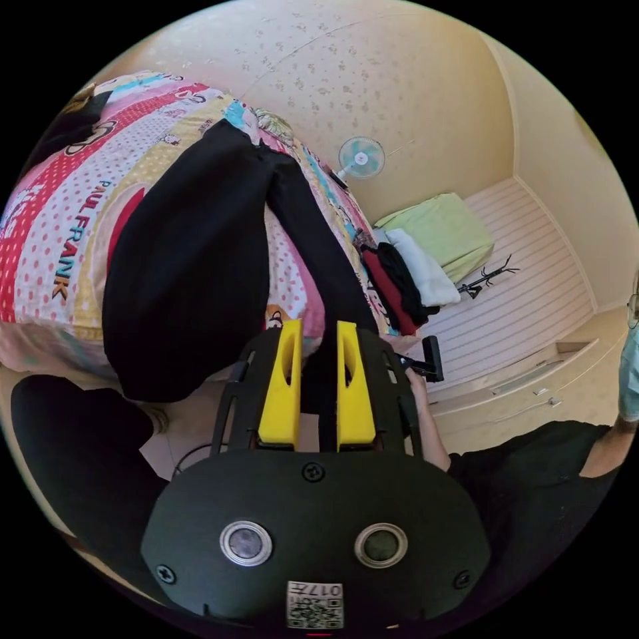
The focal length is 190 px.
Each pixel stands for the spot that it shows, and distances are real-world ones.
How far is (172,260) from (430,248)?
7.165 ft

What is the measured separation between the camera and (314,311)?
1.054 feet

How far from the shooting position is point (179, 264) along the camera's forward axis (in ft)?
0.563

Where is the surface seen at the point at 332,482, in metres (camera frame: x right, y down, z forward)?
(0.003, 0.046, 0.044)

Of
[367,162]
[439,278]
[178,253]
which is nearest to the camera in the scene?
[178,253]

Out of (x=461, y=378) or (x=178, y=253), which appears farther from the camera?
(x=461, y=378)

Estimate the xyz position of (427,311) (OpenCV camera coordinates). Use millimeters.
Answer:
(396, -60, 644)

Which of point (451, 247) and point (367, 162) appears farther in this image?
point (451, 247)

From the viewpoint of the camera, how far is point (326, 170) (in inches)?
46.93

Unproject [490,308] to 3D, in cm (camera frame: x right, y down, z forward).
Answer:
(188.1, -20.7, 160.5)

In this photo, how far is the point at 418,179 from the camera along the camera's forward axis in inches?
58.87

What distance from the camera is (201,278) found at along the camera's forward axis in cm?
19.3

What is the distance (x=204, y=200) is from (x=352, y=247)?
1.973 ft

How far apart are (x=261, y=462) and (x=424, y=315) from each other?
71.5 cm

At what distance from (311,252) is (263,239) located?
129mm

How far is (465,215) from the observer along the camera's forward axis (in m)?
1.516

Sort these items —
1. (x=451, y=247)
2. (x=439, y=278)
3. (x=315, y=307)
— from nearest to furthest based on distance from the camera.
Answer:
(x=315, y=307), (x=439, y=278), (x=451, y=247)

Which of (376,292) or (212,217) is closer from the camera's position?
(212,217)

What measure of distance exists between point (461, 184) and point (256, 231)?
105.83 inches

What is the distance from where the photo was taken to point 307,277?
13.77 inches

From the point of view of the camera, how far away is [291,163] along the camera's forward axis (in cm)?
52.3

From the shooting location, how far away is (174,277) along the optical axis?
16.6cm

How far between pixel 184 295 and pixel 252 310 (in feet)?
0.302
